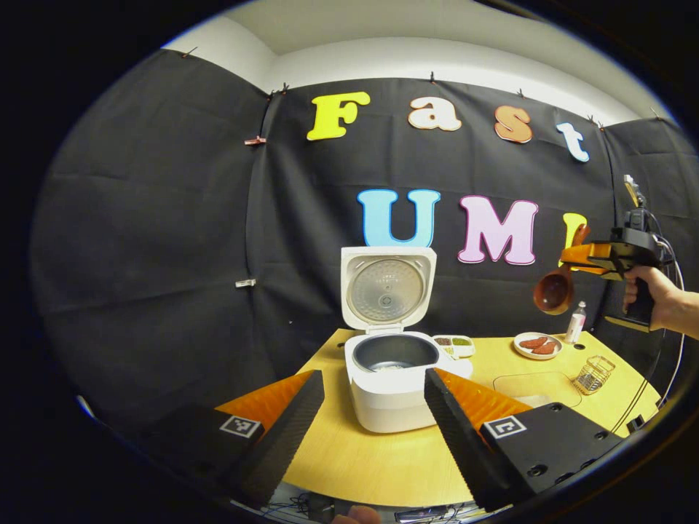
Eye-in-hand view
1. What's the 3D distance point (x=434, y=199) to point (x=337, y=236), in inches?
Approx. 17.3 inches.
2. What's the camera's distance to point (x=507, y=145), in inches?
Approx. 28.6 inches.
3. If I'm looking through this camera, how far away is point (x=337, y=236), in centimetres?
Approx. 98.2 centimetres.
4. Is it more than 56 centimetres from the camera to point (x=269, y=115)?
Yep.
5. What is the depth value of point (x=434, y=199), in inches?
Approx. 33.8 inches.
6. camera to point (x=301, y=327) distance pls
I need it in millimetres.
Approx. 1069 millimetres.
